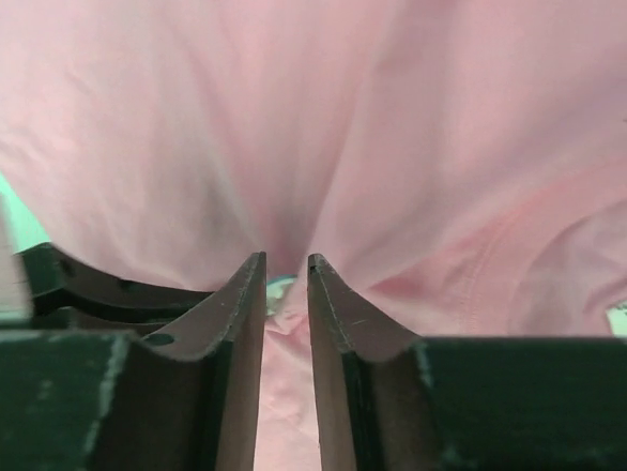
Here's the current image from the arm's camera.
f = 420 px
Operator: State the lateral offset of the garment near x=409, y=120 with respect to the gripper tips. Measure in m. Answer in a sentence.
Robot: The arm's lateral step to align the jaws with the garment near x=409, y=120 is 0.059 meters right.
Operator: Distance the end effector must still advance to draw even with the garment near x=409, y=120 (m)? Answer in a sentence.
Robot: Along where the gripper points, the separation between its tips and the garment near x=409, y=120 is 0.083 meters.
